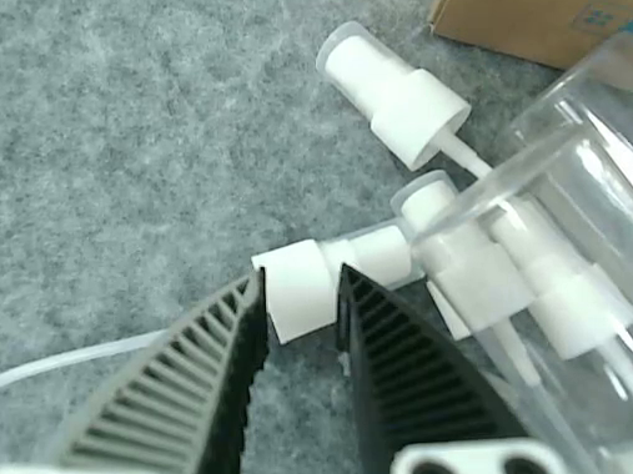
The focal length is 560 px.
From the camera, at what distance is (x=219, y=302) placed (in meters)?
0.12

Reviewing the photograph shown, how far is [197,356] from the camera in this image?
104mm

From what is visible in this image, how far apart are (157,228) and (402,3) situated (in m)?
0.10

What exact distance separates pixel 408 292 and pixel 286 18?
3.73 inches

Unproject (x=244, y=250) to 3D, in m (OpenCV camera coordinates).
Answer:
(-0.021, 0.004, 0.165)

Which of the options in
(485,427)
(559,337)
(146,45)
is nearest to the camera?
(485,427)

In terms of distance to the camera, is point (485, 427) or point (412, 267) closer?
point (485, 427)

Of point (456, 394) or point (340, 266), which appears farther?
point (340, 266)

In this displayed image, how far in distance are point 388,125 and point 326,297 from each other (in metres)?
0.05

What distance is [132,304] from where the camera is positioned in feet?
0.54

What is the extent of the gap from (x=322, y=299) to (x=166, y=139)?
0.07 metres

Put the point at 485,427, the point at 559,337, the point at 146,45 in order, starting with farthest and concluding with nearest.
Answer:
the point at 146,45 → the point at 559,337 → the point at 485,427

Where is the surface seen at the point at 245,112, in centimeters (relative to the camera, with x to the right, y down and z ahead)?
(-2.2, -3.8, 17.3)

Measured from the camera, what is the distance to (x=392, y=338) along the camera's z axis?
11.0 cm

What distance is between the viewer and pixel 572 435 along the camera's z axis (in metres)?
0.14

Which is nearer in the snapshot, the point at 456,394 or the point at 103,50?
the point at 456,394

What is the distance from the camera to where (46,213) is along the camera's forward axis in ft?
0.55

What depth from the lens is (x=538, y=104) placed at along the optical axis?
0.525 feet

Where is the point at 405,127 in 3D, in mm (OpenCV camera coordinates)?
(25, -30, 155)

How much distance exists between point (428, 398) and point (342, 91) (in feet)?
0.33

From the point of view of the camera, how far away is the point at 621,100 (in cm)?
15.5

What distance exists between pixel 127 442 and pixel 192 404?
0.43 inches

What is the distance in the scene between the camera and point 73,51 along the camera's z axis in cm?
18.0
